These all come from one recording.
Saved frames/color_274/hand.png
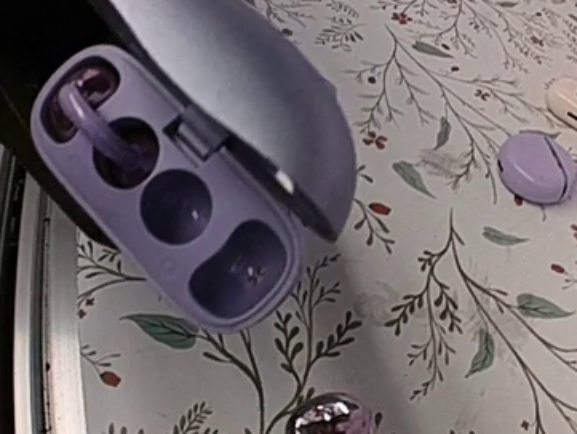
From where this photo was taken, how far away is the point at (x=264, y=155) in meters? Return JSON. {"estimate_m": 0.071}
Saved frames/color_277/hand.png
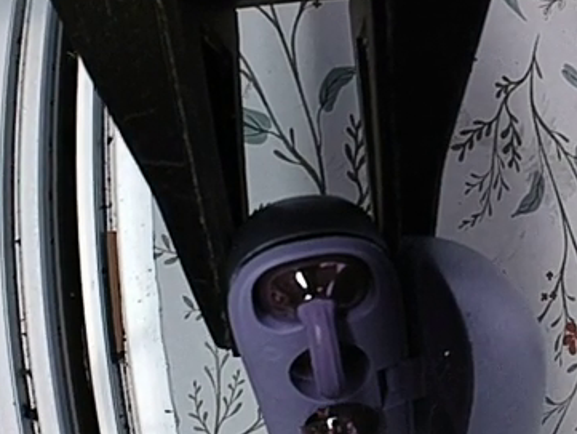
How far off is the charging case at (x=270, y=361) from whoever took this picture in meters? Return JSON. {"estimate_m": 0.084}
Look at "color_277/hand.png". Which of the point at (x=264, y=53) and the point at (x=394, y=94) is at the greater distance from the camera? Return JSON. {"estimate": "point at (x=264, y=53)"}
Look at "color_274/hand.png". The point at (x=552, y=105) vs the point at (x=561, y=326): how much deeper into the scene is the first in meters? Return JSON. {"estimate_m": 0.110}
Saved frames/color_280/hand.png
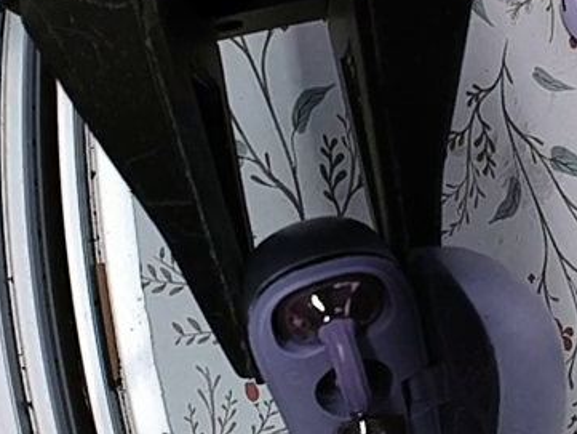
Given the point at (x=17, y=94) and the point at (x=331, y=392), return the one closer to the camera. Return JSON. {"estimate": "point at (x=331, y=392)"}
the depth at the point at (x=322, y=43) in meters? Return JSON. {"estimate_m": 0.246}
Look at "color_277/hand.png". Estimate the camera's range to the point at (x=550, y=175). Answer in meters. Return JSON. {"estimate_m": 0.239}
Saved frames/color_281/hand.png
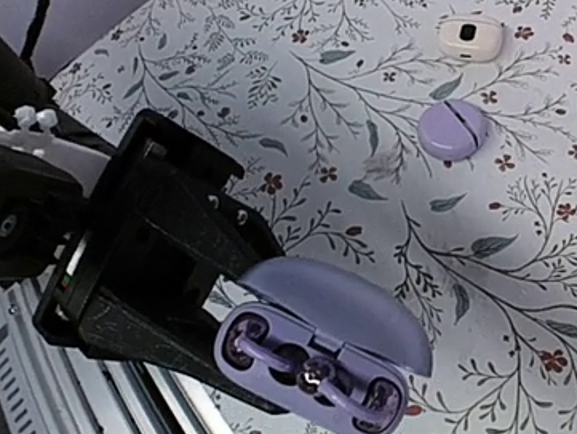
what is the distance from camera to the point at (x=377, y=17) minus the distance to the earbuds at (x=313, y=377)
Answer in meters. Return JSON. {"estimate_m": 0.321}
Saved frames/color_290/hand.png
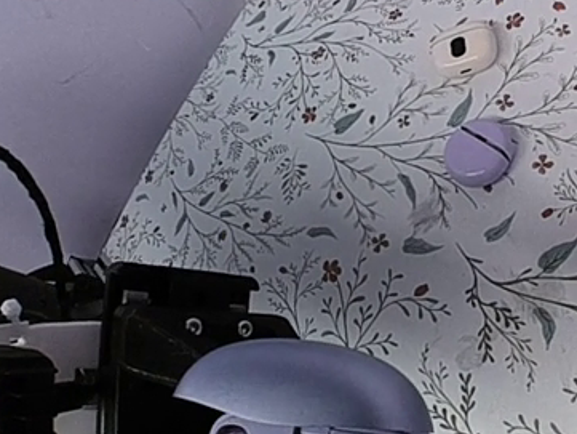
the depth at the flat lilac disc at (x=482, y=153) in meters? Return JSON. {"estimate_m": 0.349}
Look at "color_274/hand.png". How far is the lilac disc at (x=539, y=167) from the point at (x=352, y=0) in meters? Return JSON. {"estimate_m": 0.233}
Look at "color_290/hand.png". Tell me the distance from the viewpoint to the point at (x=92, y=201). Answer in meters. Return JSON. {"estimate_m": 0.728}
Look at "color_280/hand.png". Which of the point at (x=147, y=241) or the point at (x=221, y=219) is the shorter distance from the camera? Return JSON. {"estimate": "point at (x=221, y=219)"}
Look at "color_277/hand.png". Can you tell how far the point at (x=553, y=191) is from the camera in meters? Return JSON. {"estimate_m": 0.238}
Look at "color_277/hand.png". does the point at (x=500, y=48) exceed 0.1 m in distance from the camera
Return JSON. {"estimate": true}
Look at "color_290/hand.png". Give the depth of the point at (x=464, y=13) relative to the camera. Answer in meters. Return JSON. {"estimate_m": 0.430}
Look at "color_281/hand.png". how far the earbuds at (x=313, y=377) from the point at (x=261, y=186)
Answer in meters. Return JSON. {"estimate_m": 0.282}
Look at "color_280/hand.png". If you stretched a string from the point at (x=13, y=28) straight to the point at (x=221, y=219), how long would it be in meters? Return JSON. {"estimate_m": 0.211}
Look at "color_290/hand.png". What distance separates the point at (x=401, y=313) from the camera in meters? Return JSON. {"estimate_m": 0.367}
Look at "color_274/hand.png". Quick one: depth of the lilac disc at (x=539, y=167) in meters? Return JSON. {"estimate_m": 0.282}
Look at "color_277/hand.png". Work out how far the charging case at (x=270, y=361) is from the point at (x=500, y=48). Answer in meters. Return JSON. {"estimate_m": 0.220}
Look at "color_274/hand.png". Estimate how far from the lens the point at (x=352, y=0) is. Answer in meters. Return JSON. {"estimate_m": 0.432}
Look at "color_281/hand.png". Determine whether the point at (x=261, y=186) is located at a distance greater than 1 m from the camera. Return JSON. {"estimate": false}
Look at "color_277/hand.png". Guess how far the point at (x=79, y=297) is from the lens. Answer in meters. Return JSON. {"estimate_m": 0.217}
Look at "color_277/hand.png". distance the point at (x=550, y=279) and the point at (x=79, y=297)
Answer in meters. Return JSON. {"estimate_m": 0.210}
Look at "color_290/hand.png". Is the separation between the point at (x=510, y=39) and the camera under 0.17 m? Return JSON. {"estimate": false}
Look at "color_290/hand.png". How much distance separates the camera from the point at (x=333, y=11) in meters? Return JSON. {"estimate_m": 0.550}
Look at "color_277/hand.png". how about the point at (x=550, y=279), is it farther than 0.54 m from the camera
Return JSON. {"estimate": false}
